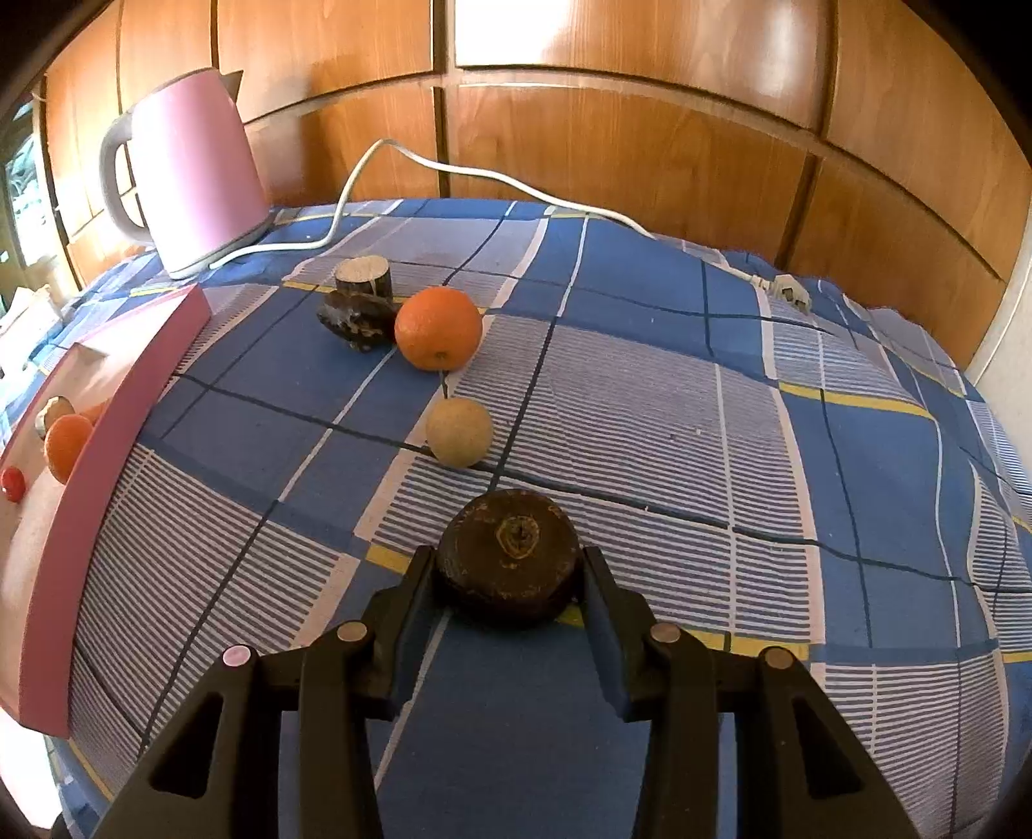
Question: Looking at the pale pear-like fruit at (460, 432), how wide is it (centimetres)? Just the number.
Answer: 2.5

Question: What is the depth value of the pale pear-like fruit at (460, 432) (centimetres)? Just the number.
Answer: 14.1

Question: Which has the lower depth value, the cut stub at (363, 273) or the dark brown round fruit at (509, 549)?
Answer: dark brown round fruit

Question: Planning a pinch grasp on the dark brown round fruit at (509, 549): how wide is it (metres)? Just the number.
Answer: 0.039

